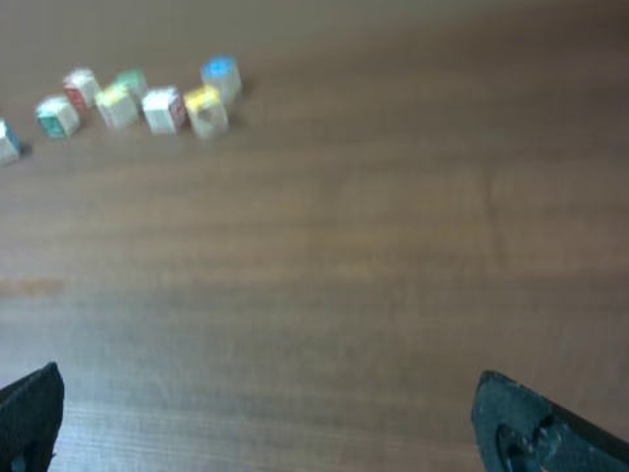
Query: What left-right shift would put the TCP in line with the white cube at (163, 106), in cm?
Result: That's 10.8 cm left.
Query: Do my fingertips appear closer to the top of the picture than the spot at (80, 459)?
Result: Yes.
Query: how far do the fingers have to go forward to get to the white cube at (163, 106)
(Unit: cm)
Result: Estimated 36.5 cm.
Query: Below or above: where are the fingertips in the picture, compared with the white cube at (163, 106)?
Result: The fingertips appear below the white cube at (163, 106) in the picture.
